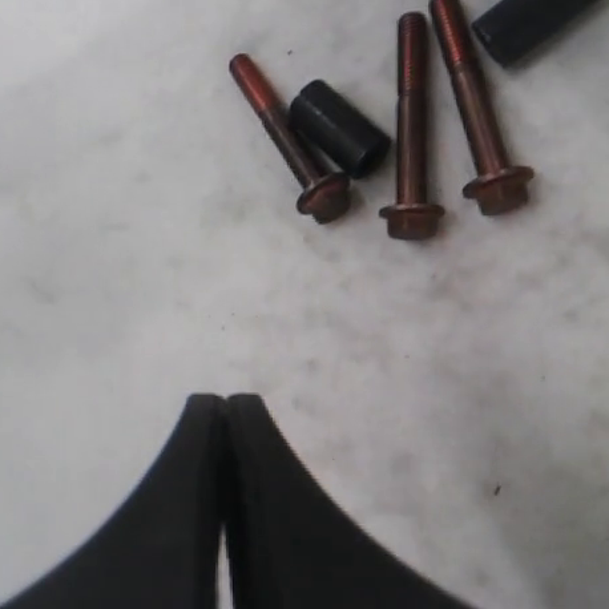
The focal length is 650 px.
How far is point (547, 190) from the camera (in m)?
0.195
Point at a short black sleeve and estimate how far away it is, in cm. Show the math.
Location: (341, 129)
Edges: (299, 95), (378, 164)
Apparent size = sqrt((378 - 299)^2 + (164 - 95)^2) = 105 px
True size ≈ 3.6 cm
Depth = focal length * true size / apparent size = 650 * 3.6 / 105 = 22.3 cm
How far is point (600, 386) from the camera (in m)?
0.187
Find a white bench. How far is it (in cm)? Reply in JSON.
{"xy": [1, 169], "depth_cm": 30.5}
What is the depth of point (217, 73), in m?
0.251
